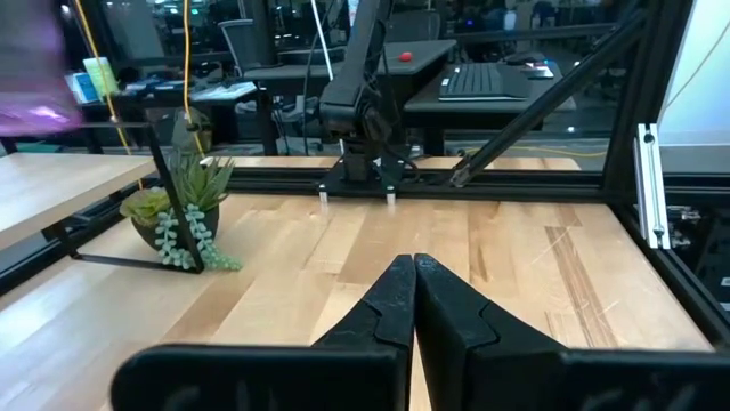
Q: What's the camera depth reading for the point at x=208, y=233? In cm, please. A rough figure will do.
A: 44cm
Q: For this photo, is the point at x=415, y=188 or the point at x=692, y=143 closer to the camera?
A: The point at x=415, y=188
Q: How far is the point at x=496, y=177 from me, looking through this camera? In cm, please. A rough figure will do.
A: 57cm
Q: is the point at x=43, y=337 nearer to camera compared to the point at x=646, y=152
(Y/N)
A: Y
